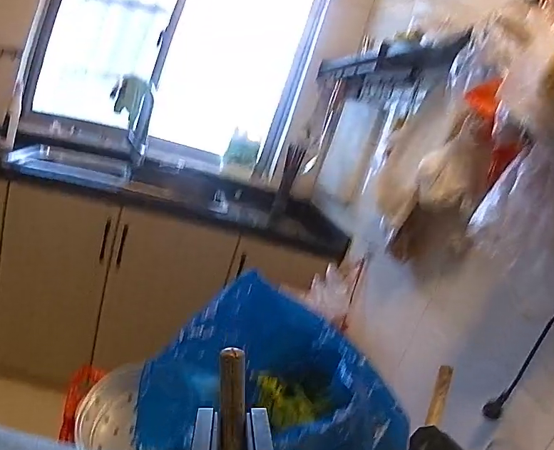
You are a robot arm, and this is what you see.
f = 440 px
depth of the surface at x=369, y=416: 59.4 cm
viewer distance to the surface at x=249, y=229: 133.4 cm
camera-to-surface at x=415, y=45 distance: 102.8 cm
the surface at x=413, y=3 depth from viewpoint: 139.2 cm
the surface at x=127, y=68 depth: 175.3 cm
